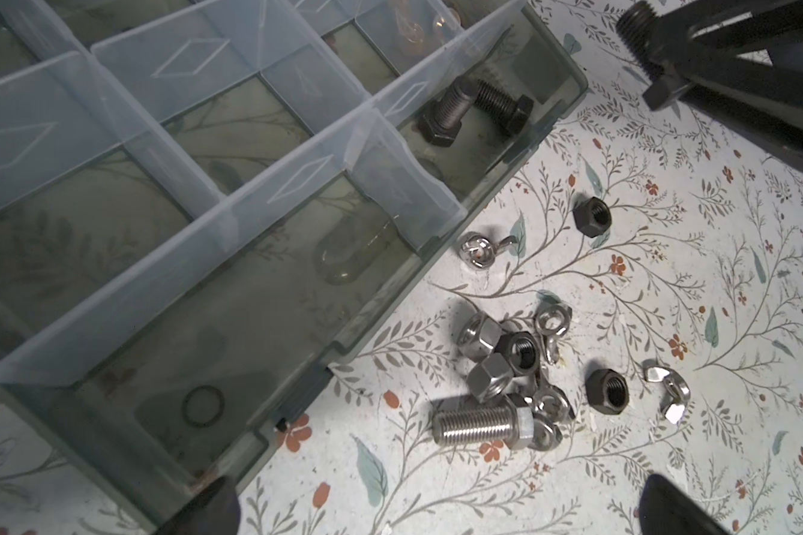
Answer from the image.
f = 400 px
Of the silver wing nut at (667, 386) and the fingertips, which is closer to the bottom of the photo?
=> the fingertips
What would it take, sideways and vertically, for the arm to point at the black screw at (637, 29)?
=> right: 0.081 metres and up: 0.095 metres
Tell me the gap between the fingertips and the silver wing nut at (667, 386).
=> 0.249 metres
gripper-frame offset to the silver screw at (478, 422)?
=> right: 0.020 metres, down: 0.067 metres and forward: 0.084 metres
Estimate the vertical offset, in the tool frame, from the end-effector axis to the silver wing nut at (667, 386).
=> down: 0.109 metres
